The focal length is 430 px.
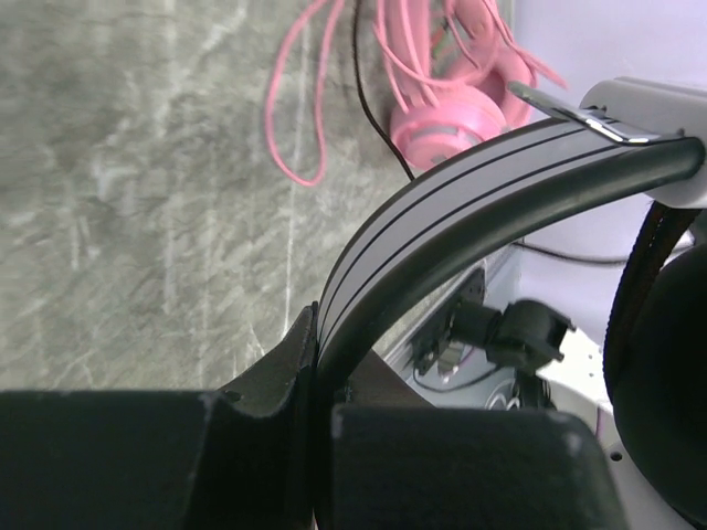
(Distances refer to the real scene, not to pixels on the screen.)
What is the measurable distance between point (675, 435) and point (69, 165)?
0.921 ft

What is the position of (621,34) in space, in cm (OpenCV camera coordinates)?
(36.6, -31.7, 58.1)

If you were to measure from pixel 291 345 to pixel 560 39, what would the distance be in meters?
0.707

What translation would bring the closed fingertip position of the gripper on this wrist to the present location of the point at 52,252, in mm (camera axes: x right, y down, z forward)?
(-150, -26, 73)

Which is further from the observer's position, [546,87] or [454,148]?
[546,87]

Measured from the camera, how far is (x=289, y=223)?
34.9 centimetres

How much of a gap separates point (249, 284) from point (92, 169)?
5.30 inches

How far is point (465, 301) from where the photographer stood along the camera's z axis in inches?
24.59

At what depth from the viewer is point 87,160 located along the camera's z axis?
226mm

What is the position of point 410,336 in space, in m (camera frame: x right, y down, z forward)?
(0.075, 0.088, 0.556)

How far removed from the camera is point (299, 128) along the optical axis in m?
0.335

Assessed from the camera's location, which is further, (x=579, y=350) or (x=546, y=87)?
(x=546, y=87)

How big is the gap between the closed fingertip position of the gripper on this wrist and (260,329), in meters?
0.214

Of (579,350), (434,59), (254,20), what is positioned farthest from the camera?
(579,350)

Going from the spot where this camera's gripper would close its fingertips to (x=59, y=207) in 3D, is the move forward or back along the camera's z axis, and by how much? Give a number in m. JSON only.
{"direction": "forward", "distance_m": 0.071}

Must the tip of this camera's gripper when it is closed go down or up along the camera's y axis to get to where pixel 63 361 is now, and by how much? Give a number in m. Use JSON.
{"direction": "down", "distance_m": 0.035}

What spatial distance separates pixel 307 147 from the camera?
1.135ft

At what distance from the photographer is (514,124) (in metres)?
0.413

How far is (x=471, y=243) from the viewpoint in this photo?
0.074m

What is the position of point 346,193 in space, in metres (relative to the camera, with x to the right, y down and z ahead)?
(-0.005, -0.068, 0.395)

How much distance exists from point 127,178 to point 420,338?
16.32 inches

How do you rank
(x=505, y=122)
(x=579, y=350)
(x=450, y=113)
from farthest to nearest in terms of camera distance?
1. (x=579, y=350)
2. (x=505, y=122)
3. (x=450, y=113)

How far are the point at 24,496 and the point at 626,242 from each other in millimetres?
832

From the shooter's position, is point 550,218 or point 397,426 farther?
point 550,218

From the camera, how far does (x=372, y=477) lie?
1.15 inches

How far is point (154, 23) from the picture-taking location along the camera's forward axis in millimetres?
236

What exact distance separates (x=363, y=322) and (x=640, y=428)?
0.118 m
